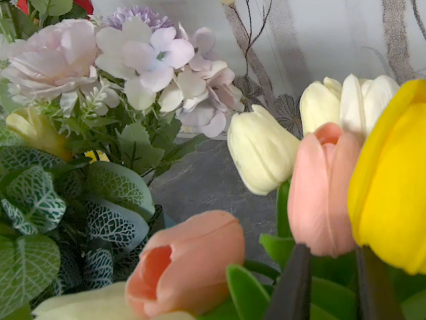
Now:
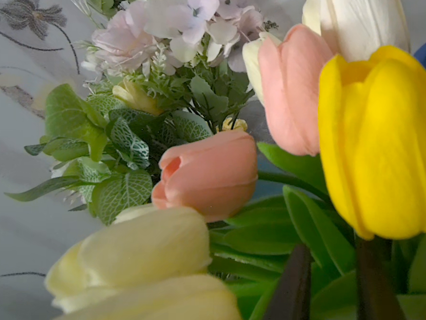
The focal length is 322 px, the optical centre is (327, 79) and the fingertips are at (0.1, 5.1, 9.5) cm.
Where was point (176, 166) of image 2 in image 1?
[167, 258]
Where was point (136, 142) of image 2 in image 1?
[48, 200]
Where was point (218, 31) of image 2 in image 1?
[185, 83]
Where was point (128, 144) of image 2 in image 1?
[33, 200]
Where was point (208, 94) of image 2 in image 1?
[141, 143]
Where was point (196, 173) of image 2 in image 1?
[191, 267]
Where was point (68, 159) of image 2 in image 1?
out of view
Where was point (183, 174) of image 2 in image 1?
[177, 269]
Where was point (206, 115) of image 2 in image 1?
[127, 165]
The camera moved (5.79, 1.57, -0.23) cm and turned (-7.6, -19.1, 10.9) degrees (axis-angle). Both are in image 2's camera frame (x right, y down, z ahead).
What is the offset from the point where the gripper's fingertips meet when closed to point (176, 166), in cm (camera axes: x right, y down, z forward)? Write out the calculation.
In image 1: (167, 258)
Lens distortion: small
Corrected for the turn = (167, 258) rotated by (7.6, 19.1, -10.9) degrees = (318, 207)
Disparity in x = 318 - 176 = 142 px
Pixels from centre = 318 - 327 = -9 px
Depth = (focal length · move right - pixels from centre · move ahead) / disparity = (322 · 5.79 - (-9) · (-0.23)) / 142 = (1864.38 - 2.07) / 142 = 1862.31 / 142 = 13.1 cm
Right of the camera ≈ -6.2 cm
Down from the camera ≈ 3.3 cm
From the fingertips = (right, down, depth) - fingertips = (-6.2, 3.3, 13.1) - (0.1, 5.1, 9.5) = (-6.3, -1.8, 3.6) cm
Between the fingers? no
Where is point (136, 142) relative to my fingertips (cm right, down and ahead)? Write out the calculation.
In image 1: (48, 200)
Lens distortion: small
Corrected for the turn = (48, 200) rotated by (7.6, 19.1, -10.9) degrees = (222, 167)
Disparity in x = 222 - 136 = 86 px
Pixels from centre = 222 - 327 = -105 px
Depth = (focal length · move right - pixels from centre · move ahead) / disparity = (322 · 5.79 - (-105) · (-0.23)) / 86 = (1864.38 - 24.15) / 86 = 1840.23 / 86 = 21.4 cm
Right of the camera ≈ -12.7 cm
Down from the camera ≈ 3.9 cm
From the fingertips = (right, down, depth) - fingertips = (-12.7, 3.9, 21.4) - (0.1, 5.1, 9.5) = (-12.8, -1.2, 11.9) cm
Between the fingers? no
